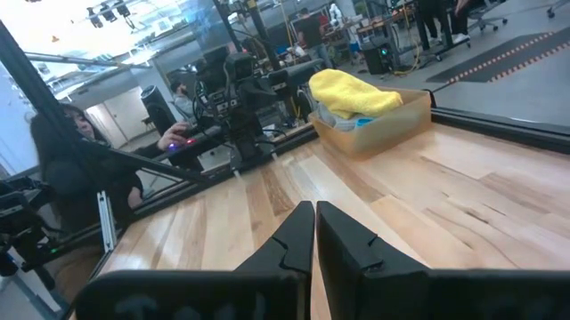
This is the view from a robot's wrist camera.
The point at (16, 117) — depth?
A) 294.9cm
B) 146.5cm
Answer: A
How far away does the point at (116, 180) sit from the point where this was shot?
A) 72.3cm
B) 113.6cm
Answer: A
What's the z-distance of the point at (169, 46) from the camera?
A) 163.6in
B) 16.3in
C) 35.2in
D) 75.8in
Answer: A
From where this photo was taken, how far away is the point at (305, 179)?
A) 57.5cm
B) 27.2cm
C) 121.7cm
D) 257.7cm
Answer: A
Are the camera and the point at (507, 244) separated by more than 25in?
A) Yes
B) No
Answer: B
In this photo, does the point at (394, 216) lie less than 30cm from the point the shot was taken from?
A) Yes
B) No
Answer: B
